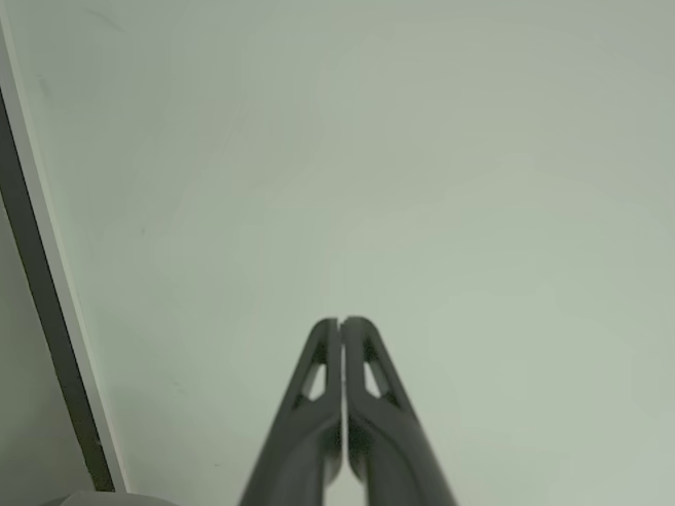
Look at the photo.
the spot at pixel (194, 244) depth estimate	29.8 in.
the spot at pixel (549, 184) depth from viewpoint	27.8 in.
depth at the spot at pixel (80, 68)	26.0 in.
measured depth of the spot at pixel (515, 193)	28.1 in.
the spot at pixel (626, 108) distance from lens	26.1 in.
range to the spot at pixel (547, 62)	25.4 in.
the spot at pixel (425, 391) depth value	33.6 in.
